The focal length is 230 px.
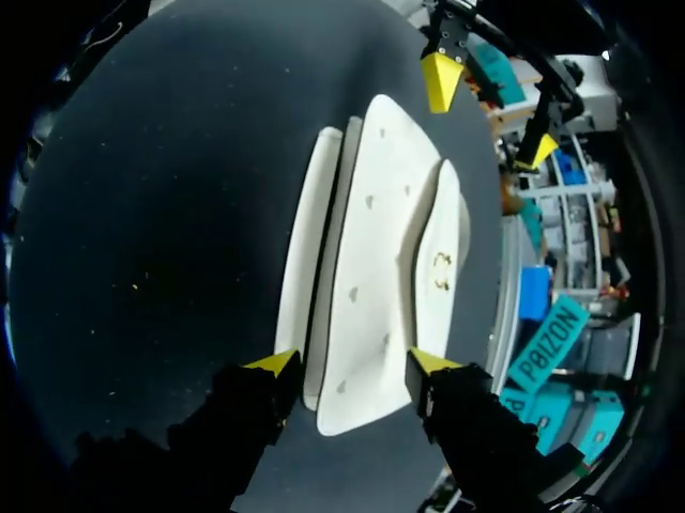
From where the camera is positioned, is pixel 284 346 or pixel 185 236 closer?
pixel 185 236

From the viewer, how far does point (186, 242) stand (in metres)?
0.101

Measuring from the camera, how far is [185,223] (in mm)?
100

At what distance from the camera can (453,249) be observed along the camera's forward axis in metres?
0.168

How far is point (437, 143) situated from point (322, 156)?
7.75 inches

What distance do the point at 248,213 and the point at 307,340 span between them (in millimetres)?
92

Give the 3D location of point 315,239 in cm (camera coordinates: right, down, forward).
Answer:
(-2.6, -1.8, 15.2)

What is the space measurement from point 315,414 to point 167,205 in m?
0.177

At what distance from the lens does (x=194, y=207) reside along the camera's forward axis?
102 millimetres

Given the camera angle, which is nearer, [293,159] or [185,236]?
[185,236]

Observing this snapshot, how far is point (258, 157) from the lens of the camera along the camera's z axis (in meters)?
0.126

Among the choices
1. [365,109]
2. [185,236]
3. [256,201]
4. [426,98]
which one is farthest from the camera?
[426,98]

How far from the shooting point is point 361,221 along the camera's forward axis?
10.6 cm

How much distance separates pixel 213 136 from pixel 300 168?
66 millimetres

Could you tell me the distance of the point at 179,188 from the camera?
0.095 m

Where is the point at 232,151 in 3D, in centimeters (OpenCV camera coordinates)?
(-7.6, -7.2, 11.5)

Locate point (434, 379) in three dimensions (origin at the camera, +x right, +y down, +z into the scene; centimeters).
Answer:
(3.0, 4.2, 7.3)

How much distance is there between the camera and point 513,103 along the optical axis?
31.97 inches

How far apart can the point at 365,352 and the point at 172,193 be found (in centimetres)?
13.7

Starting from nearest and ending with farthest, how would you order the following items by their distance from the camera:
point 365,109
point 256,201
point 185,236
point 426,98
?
point 185,236 → point 256,201 → point 365,109 → point 426,98

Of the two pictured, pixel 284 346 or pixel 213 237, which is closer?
pixel 213 237

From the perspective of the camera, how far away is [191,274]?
10.2 centimetres

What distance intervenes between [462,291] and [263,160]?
0.294m
